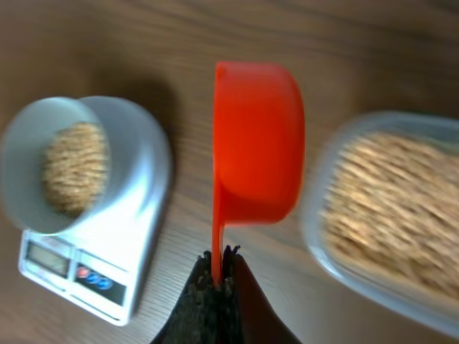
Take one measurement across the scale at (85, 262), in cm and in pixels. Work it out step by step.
Physical span: about 21.9 cm
Opposite edges: (66, 298), (145, 110)
Span in pixels = sqrt((145 - 66)^2 + (298 - 110)^2) = 204 px
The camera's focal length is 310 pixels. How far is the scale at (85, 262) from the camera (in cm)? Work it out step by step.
Depth = focal length * physical span / span in pixels = 310 * 21.9 / 204 = 33.3 cm
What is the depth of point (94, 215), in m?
0.257
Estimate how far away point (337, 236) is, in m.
0.213
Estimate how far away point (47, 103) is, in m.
0.272
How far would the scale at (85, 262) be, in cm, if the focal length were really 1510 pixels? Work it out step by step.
Depth = focal length * physical span / span in pixels = 1510 * 21.9 / 204 = 162.1 cm
